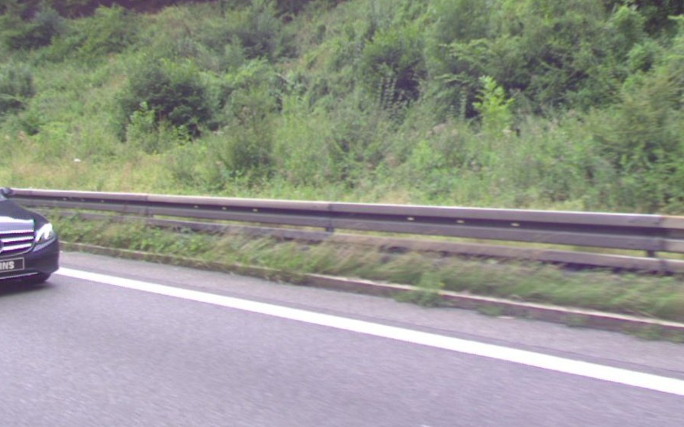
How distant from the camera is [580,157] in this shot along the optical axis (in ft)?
42.5

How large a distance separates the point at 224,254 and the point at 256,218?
849 mm

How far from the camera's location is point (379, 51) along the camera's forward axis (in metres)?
31.2

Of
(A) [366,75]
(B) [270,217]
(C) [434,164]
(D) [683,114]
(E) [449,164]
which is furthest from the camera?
(A) [366,75]

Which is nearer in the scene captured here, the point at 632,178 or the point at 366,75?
the point at 632,178

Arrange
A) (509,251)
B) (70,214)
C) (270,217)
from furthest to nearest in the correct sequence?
(70,214)
(270,217)
(509,251)

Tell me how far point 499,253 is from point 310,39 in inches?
1877

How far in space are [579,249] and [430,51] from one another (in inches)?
1035

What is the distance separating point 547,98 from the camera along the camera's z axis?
75.0 feet

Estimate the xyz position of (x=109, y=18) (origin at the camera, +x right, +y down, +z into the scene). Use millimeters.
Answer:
(-24048, -19683, 79277)

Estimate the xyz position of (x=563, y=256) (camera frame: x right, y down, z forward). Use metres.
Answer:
(2.03, 0.37, 6.99)

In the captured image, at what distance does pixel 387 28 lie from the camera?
31.2 meters

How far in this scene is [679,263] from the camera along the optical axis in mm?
6454

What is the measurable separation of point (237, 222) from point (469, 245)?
3682 millimetres

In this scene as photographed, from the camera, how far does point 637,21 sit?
21.5 meters

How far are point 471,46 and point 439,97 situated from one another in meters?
3.39

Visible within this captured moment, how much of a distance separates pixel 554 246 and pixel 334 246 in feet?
8.98

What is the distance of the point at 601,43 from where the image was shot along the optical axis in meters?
22.0

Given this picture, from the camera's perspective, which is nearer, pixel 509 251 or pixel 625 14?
pixel 509 251

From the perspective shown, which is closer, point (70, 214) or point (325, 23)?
point (70, 214)

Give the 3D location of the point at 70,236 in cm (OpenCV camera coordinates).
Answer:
(-440, 33, 1273)

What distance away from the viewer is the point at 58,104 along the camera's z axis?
57.1 metres

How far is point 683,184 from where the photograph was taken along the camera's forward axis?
408 inches
